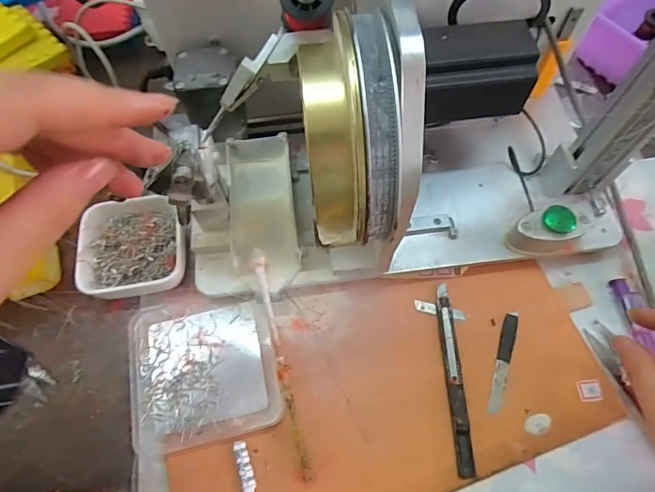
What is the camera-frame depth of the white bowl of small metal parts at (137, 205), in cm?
35.5
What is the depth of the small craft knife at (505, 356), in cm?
32.0
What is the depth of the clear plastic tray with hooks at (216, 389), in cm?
31.8
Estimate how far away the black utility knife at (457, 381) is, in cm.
31.4
